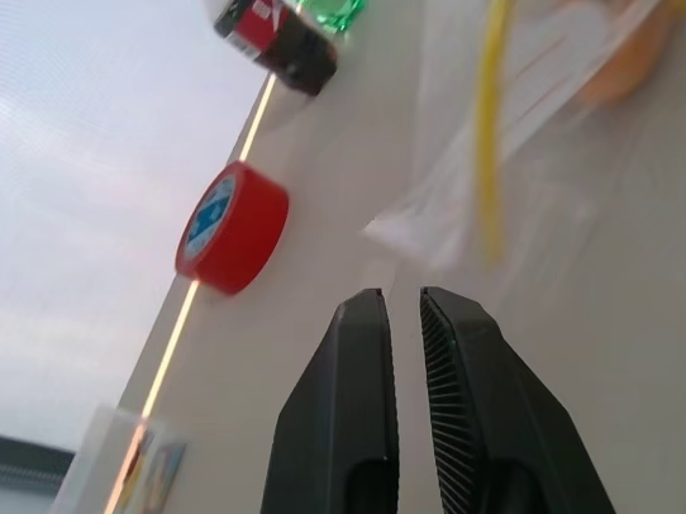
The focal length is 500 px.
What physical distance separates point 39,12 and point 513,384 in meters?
0.822

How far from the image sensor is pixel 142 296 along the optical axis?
2.435 ft

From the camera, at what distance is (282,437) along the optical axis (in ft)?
0.211

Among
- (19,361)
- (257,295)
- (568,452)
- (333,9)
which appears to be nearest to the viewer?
(568,452)

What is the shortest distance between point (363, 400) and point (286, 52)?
1.465 ft

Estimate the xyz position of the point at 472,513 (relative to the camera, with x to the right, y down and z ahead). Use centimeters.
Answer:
(1.6, 3.3, 6.2)

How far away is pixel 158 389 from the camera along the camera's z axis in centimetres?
46.0

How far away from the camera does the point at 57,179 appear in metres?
0.690

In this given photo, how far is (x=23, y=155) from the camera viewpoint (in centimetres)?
67.1

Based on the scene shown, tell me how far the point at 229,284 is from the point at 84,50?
1.655 feet

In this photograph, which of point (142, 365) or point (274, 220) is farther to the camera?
point (142, 365)

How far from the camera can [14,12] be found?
66.3cm

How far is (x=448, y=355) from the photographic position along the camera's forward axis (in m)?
0.072

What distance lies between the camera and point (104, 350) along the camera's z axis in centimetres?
71.9

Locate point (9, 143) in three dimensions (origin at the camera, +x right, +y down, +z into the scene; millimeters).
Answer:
(-440, -150, 663)

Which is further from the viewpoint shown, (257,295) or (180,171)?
(180,171)

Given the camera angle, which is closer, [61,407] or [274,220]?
[274,220]

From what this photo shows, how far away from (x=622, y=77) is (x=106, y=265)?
69.7cm

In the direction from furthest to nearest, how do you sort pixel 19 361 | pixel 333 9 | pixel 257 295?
pixel 19 361
pixel 333 9
pixel 257 295

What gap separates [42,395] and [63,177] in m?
0.300

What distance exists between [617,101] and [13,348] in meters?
0.743

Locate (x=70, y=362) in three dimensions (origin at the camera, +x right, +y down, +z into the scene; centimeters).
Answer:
(-38.0, 14.8, 69.7)

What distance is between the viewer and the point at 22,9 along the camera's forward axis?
2.185 feet
